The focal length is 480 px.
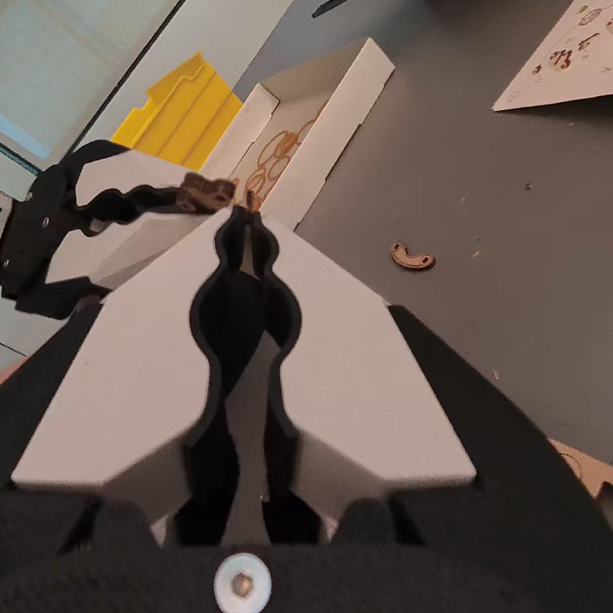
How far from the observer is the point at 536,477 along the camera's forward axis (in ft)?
0.236

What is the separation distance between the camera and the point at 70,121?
2503 mm

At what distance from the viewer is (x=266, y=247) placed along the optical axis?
11.6 cm

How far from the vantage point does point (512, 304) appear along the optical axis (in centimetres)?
20.4

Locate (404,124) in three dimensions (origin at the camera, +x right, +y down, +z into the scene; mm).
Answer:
(64, -125, 323)

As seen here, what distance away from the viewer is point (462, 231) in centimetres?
24.2

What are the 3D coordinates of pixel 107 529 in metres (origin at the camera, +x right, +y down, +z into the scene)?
(-0.024, 0.026, 0.059)

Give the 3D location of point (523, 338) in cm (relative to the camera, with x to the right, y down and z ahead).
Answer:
(7.9, 1.0, 19.5)

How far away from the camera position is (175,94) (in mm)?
448

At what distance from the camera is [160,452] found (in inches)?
2.69

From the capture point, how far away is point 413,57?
0.361 m

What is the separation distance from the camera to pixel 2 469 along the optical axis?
0.064 m
